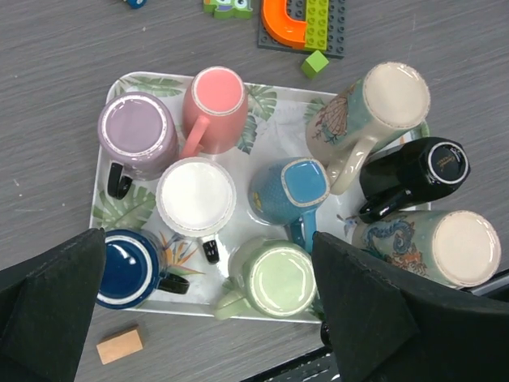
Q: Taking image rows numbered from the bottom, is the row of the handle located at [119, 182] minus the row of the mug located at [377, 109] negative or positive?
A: Negative
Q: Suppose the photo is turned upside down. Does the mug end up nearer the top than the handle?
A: No
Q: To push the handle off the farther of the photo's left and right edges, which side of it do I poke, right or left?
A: Left
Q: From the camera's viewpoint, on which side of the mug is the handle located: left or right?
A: Left
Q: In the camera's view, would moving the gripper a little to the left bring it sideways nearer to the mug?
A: No
